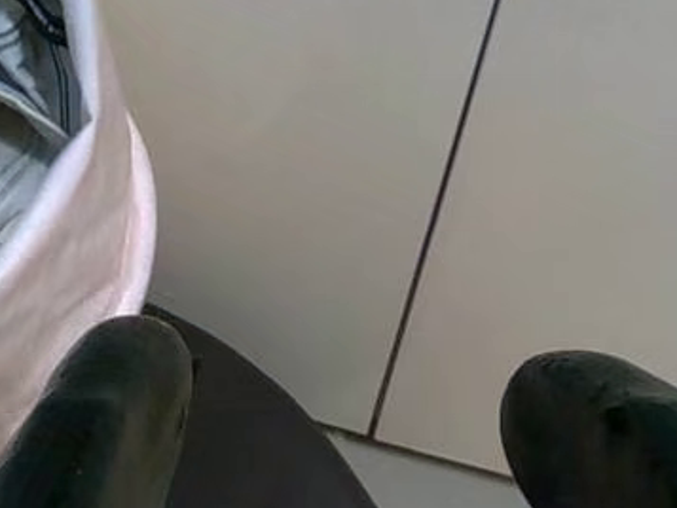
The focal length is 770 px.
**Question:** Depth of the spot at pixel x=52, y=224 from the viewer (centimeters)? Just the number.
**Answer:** 25.6

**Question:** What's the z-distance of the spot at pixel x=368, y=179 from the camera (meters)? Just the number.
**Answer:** 0.555

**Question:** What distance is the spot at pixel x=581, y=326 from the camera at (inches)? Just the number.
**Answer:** 24.0

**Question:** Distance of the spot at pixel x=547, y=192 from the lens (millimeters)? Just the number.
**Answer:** 532

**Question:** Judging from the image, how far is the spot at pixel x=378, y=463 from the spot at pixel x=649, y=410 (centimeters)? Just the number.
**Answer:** 80.6

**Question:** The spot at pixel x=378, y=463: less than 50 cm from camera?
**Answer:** No

